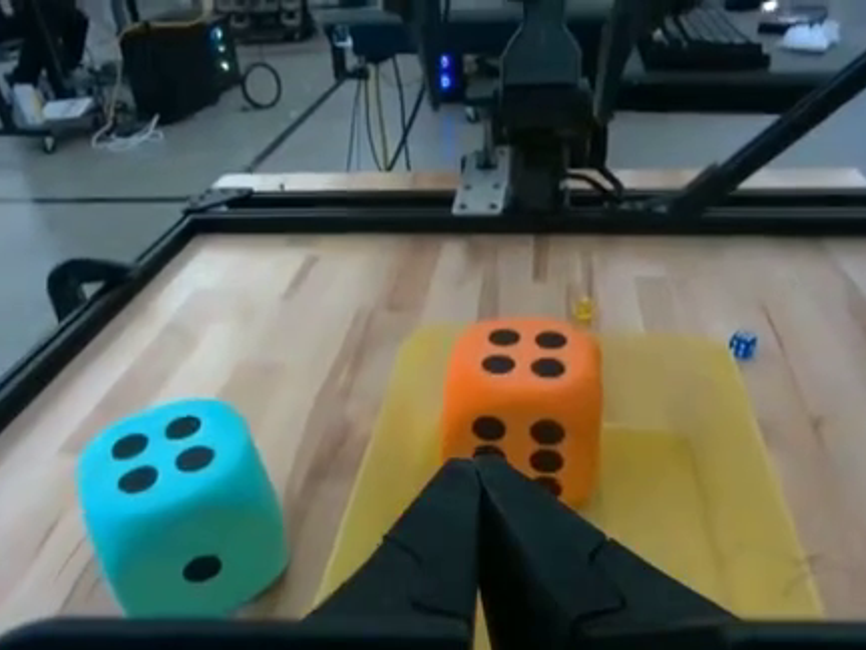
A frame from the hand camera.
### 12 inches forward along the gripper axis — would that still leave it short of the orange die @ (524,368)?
No.

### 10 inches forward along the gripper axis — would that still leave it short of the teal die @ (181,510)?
No.

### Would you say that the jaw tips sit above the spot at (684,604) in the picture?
Yes.

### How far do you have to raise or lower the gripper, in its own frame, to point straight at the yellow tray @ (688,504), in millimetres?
138 down

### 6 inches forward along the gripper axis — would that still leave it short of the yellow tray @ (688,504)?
Yes.

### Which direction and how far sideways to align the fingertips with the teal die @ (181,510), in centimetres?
11.2 to the left

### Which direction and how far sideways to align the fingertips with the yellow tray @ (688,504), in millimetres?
139 to the right

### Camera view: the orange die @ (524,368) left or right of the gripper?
right

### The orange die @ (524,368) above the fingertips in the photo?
Yes.

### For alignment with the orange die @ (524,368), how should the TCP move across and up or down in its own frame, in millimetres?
44 to the right, 58 down

